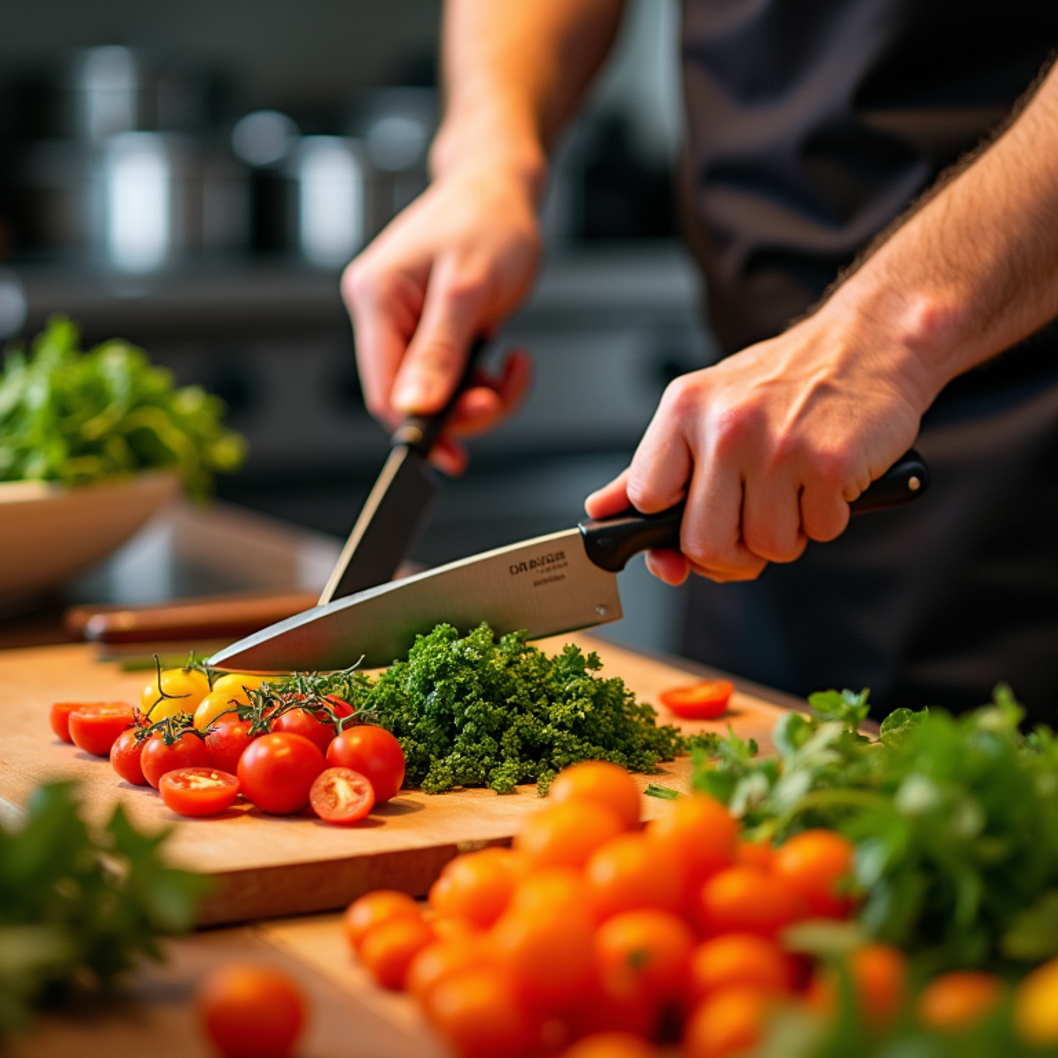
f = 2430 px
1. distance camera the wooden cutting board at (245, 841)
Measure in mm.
about 861 millimeters
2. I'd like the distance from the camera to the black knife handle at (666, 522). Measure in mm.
about 998 millimeters
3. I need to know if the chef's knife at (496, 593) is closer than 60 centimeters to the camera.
no
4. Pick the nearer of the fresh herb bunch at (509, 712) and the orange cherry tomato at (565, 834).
the orange cherry tomato
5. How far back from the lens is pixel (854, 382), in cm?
about 98.4 centimeters
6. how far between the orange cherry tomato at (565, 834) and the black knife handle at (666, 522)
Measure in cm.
about 26.6 centimeters
